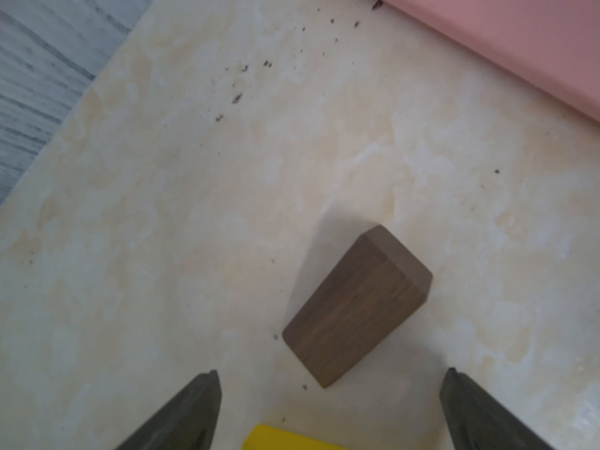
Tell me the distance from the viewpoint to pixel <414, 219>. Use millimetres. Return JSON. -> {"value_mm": 96}
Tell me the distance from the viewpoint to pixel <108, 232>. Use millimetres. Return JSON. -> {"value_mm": 140}
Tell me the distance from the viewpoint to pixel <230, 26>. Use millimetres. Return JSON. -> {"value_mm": 137}
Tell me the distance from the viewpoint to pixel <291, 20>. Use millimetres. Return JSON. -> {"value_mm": 127}
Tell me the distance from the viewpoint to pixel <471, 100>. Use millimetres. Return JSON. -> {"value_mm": 96}
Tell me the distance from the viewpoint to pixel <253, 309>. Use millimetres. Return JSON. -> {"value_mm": 110}
